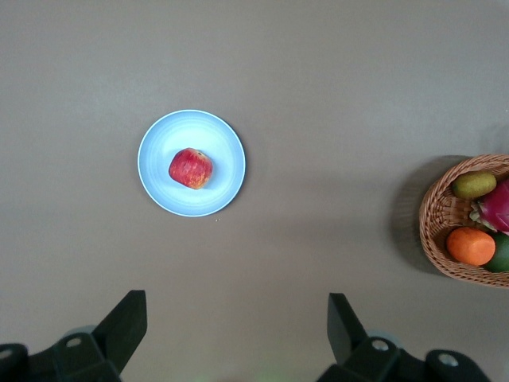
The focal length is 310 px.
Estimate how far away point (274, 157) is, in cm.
59.7
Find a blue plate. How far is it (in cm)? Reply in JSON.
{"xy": [183, 129], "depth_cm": 57.5}
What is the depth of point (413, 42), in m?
0.566
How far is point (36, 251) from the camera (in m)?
0.619
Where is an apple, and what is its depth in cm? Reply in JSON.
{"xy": [189, 170], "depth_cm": 52.4}
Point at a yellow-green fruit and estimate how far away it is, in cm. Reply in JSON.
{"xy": [472, 185], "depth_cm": 54.6}
